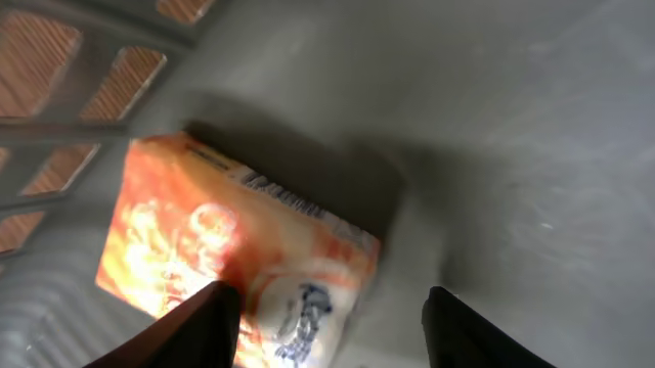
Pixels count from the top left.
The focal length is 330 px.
* **the spot at (573, 83) range from camera:** 8.5cm
* **the orange packet at pixel (194, 230) → the basket at pixel (61, 133) length:** 4.4cm
* **the spot at (126, 345) observed depth:** 6.0cm
* **the spot at (336, 239) depth estimate:** 8.8cm
* **camera range to the orange packet at pixel (194, 230):** 8.9cm
* **the basket at pixel (61, 133) range from camera:** 8.7cm
* **viewer distance to the spot at (366, 243):** 9.5cm
* **range to the spot at (609, 162):** 8.7cm
